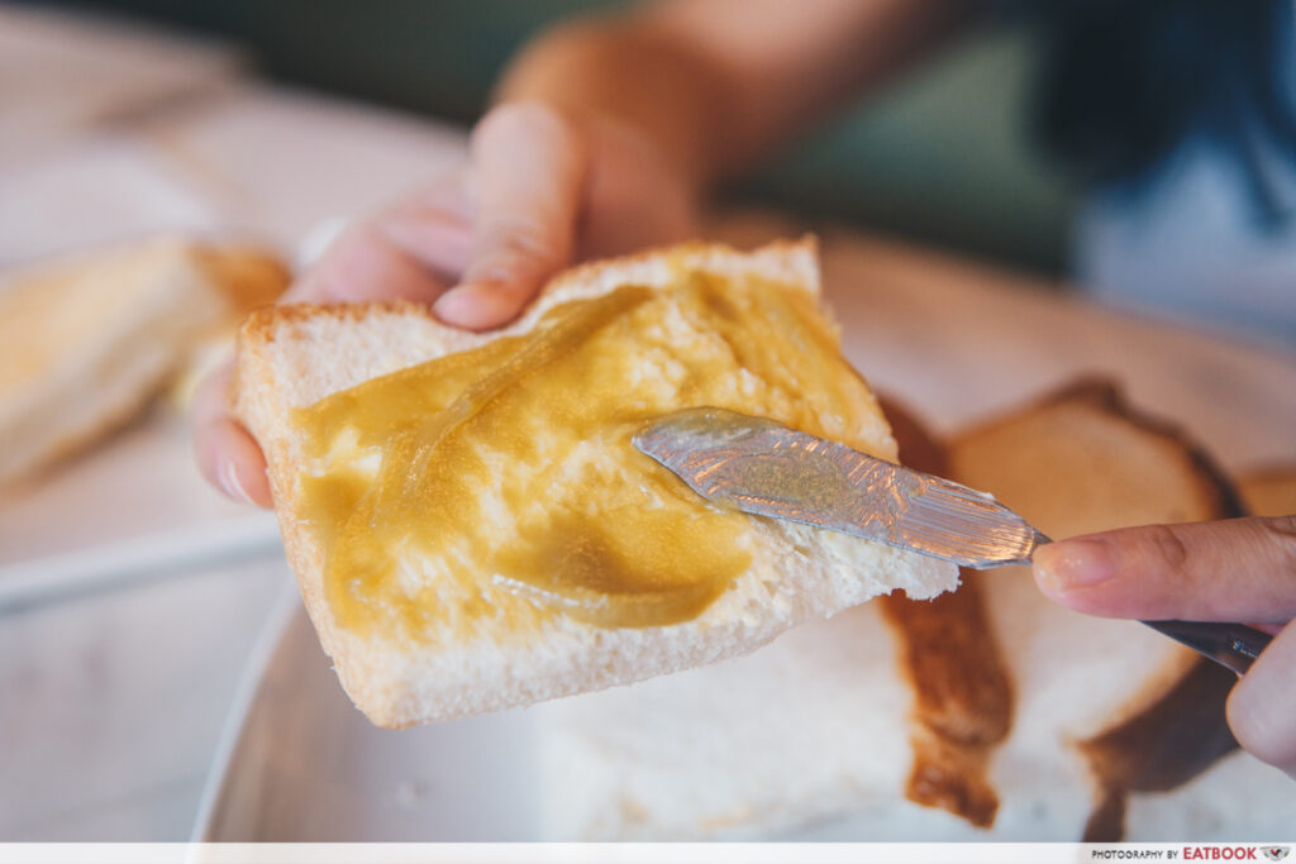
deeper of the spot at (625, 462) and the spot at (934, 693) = The spot at (934, 693)
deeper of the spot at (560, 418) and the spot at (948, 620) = The spot at (948, 620)
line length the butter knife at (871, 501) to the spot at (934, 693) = 5.7 centimetres
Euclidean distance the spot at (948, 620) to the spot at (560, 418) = 9.0 centimetres
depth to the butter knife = 18.7 centimetres
